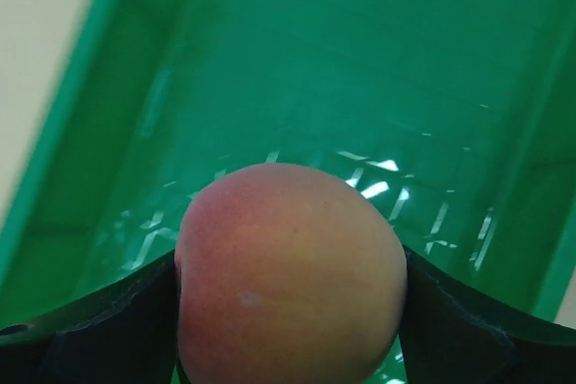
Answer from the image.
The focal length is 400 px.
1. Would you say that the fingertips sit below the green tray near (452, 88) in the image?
Yes
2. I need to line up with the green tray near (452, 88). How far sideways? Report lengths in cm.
Right by 9.7 centimetres
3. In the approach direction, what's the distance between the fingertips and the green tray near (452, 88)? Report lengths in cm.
12.9 centimetres
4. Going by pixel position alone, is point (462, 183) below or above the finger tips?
Above
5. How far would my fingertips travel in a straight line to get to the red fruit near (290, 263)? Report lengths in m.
0.048 metres
